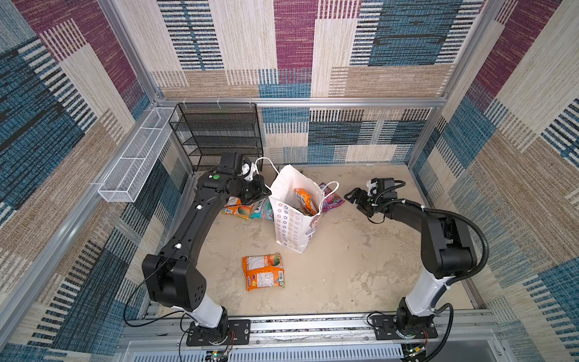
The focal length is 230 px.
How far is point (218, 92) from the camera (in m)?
0.948
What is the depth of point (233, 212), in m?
1.018
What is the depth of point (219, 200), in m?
0.546
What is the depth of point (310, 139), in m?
1.162
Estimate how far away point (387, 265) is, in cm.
89.7
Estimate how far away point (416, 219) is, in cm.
60.7
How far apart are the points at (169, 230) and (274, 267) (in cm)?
54.2
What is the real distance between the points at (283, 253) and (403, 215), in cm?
47.8
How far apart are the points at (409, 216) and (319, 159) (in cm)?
68.8
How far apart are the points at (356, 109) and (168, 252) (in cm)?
93.9
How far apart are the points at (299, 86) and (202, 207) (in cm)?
67.7
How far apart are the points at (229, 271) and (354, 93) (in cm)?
88.9
